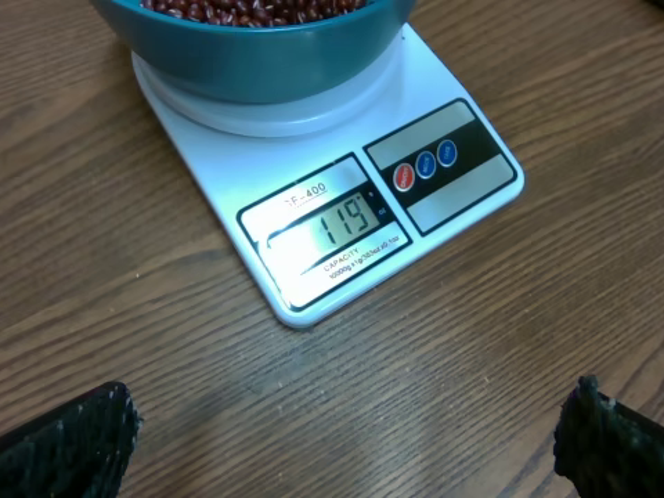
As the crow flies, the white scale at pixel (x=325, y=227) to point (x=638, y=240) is 17.9 cm.
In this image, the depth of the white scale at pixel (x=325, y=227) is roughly 21.8 cm.
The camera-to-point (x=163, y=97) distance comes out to 22.6 cm.
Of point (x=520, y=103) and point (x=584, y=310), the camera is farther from point (x=520, y=103).
